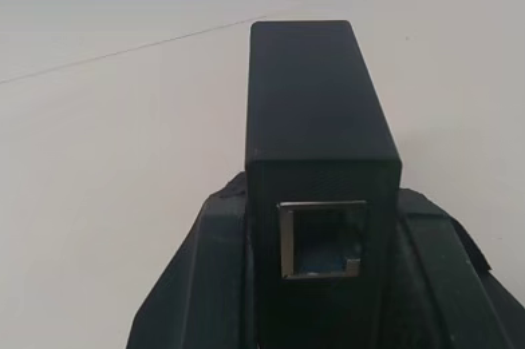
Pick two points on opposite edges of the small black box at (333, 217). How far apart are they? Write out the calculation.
Actual size ≈ 2.0 cm
Edge pixels: (249, 217), (395, 217)
Size in pixels = 395 - 249 = 146 px
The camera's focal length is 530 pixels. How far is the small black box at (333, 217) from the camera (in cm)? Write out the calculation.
Distance = focal length · actual size / size in pixels = 530 · 2.0 / 146 = 7.3 cm
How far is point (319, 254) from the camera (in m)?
0.073
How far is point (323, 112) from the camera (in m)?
0.078
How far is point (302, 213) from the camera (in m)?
0.071
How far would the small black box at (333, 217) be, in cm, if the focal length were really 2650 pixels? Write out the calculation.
Distance = focal length · actual size / size in pixels = 2650 · 2.0 / 146 = 36.3 cm
